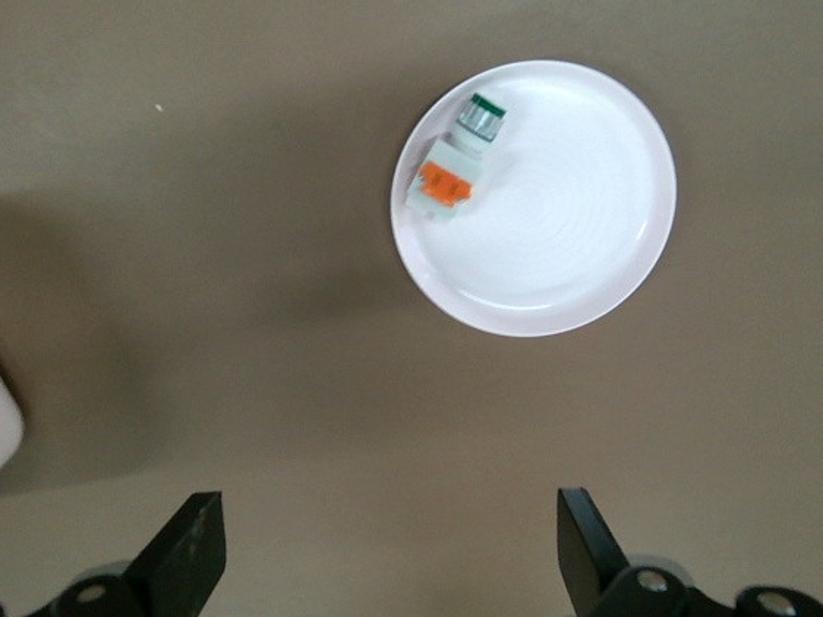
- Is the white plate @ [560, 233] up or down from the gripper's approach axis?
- Up
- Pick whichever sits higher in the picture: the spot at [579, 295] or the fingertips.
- The spot at [579, 295]
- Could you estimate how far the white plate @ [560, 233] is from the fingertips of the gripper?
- Around 0.268 m
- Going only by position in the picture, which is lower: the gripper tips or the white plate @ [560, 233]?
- The gripper tips
